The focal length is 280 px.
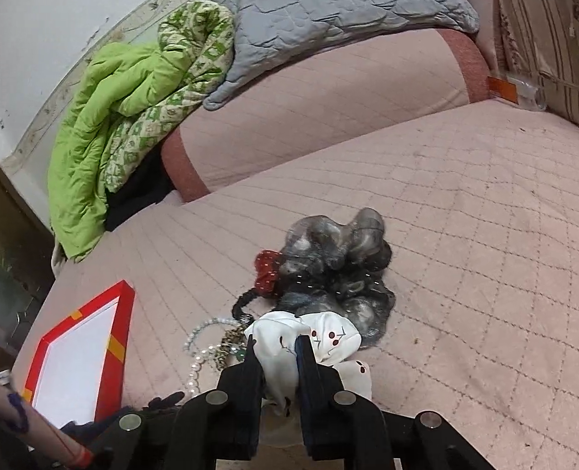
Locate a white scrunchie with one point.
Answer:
(326, 334)

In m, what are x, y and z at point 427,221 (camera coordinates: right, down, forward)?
(0.144, -0.017, 0.270)

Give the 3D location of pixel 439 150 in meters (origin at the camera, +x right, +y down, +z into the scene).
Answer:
(0.221, -0.131, 0.361)

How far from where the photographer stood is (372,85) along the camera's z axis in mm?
491

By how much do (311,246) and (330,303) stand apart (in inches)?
1.75

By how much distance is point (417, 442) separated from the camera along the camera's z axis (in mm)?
53

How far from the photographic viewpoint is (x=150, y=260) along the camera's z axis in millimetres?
466

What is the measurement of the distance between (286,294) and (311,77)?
480 millimetres

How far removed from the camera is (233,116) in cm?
55.4

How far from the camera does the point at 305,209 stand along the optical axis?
377 mm

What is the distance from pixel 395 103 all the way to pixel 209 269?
18.58 inches

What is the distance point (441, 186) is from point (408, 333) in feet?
0.65

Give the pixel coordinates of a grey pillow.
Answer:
(326, 5)

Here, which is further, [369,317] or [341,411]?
[369,317]

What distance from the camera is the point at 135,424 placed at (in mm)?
54

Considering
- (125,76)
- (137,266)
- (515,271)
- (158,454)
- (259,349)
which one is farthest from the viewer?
(125,76)

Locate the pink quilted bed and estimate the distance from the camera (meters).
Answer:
(510, 275), 0.181 meters

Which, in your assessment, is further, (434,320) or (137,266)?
(137,266)

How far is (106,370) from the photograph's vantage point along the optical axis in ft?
0.79

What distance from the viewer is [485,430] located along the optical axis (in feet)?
0.35
